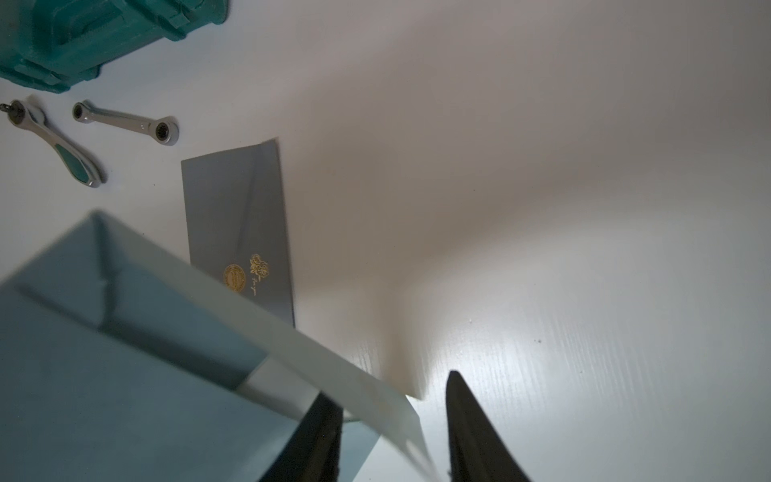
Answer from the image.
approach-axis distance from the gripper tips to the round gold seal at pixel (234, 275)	147 mm
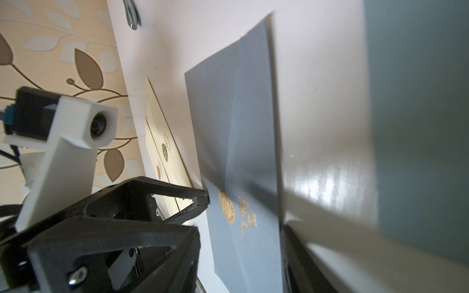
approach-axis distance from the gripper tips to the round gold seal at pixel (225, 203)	43 mm
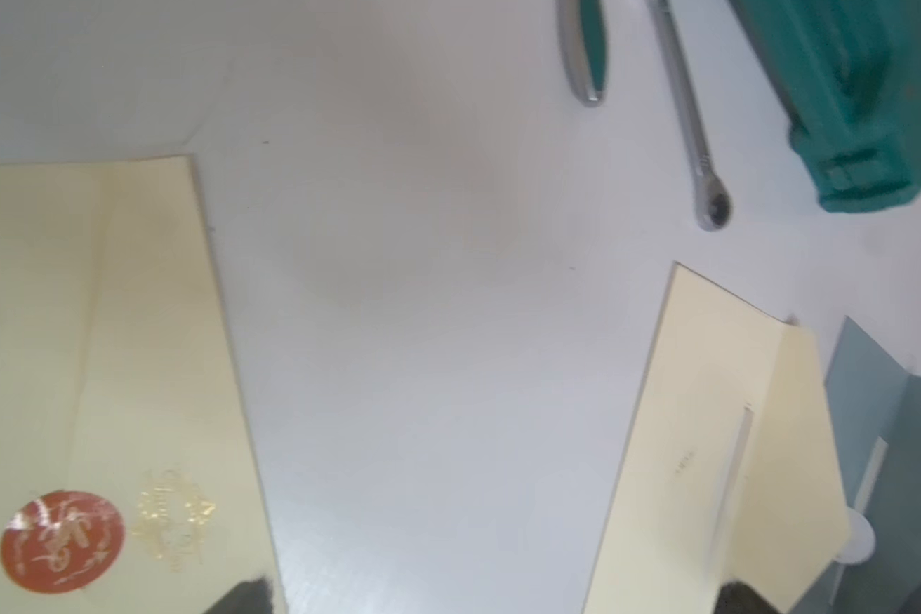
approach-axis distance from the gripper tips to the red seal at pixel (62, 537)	48 mm
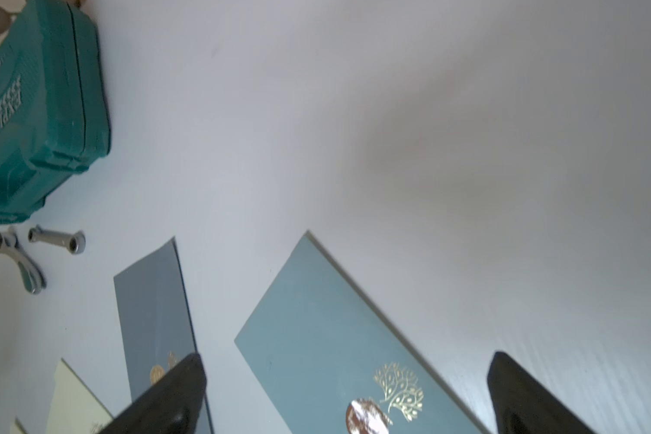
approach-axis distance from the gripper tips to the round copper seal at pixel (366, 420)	49 mm
